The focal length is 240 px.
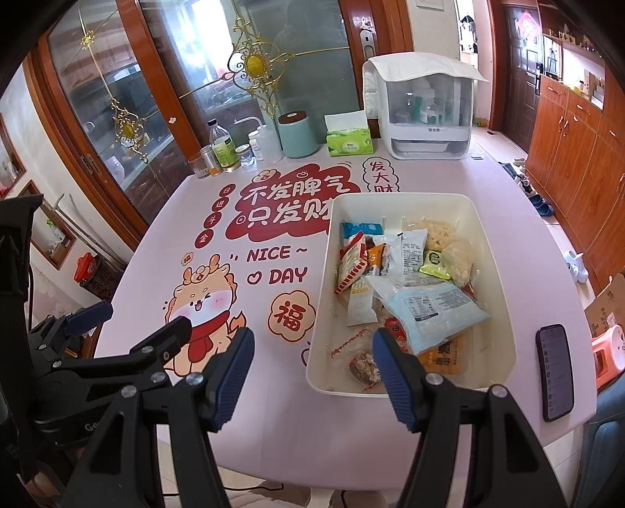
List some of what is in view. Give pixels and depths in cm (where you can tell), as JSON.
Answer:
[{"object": "white appliance", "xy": [422, 113], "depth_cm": 45.7}, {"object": "white plastic bin", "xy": [496, 281], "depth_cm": 24.3}, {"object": "phone", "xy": [555, 371]}, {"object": "red-striped packet", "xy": [352, 266], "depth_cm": 33.3}, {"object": "teal canister", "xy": [299, 135], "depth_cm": 61.9}, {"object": "table", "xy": [274, 410], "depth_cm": 28.9}]

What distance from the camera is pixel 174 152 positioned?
1.59 meters

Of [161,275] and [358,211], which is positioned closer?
[358,211]

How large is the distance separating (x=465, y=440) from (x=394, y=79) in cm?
66.2

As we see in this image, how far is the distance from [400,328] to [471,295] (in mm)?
138

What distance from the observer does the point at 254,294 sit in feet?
1.36

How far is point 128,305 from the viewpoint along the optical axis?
47.7 cm

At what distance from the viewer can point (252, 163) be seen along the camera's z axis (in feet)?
2.40

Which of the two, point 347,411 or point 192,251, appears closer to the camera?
point 347,411

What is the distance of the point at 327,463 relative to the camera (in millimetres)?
232

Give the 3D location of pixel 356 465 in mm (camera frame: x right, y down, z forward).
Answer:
(54, 249, 224)

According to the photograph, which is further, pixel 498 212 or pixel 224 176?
pixel 224 176

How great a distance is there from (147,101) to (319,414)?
1116mm

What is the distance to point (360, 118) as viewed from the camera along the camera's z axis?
1.915 feet

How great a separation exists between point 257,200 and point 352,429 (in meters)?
0.54

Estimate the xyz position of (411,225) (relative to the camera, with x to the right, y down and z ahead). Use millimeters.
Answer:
(177, -78, 399)

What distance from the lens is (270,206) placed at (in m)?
0.56

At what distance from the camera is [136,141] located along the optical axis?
71.7 cm
